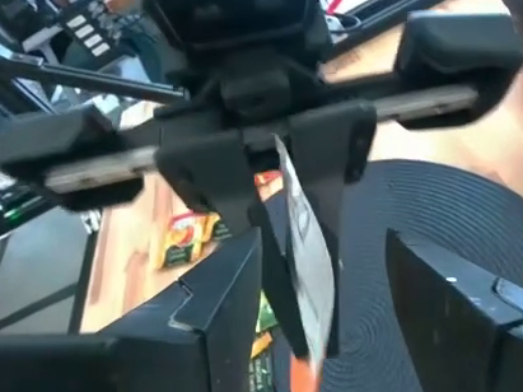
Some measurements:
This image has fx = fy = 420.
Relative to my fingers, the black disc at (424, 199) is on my right.
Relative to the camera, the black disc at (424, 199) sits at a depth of 39 centimetres.
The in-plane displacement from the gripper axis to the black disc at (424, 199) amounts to 12 centimetres to the right and 10 centimetres down.
